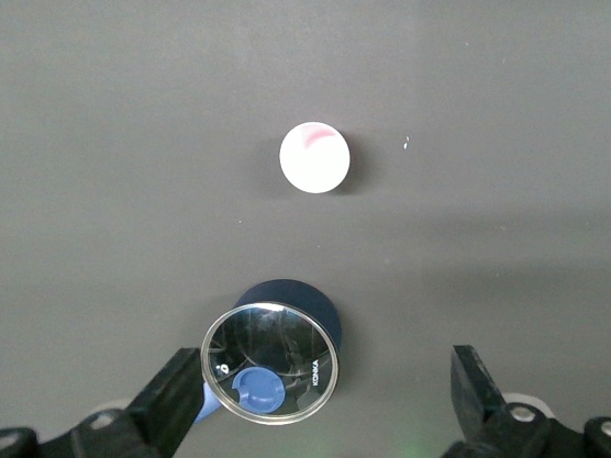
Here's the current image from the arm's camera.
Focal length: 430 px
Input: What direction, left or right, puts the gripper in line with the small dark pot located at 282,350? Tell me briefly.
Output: Left, no doubt.
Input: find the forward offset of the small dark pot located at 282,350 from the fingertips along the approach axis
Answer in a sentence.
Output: The small dark pot located at 282,350 is 351 mm ahead.
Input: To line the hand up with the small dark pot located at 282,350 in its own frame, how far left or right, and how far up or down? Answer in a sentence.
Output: The alignment correction needed for the small dark pot located at 282,350 in the tool frame is 80 mm left and 140 mm down.
